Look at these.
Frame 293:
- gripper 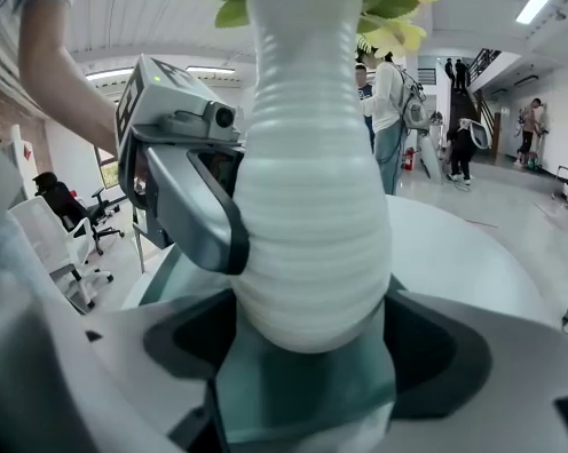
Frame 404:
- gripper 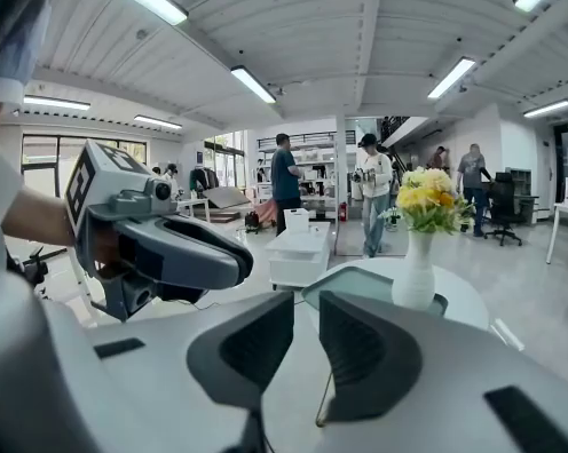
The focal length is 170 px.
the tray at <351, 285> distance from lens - 51 centimeters
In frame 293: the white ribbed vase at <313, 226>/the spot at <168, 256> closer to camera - The white ribbed vase at <313, 226>
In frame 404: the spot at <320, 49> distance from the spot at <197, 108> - 293 centimeters
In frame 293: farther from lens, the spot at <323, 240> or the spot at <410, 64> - The spot at <410, 64>
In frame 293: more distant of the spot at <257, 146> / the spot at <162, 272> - The spot at <162, 272>
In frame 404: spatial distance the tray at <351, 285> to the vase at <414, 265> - 23 centimeters
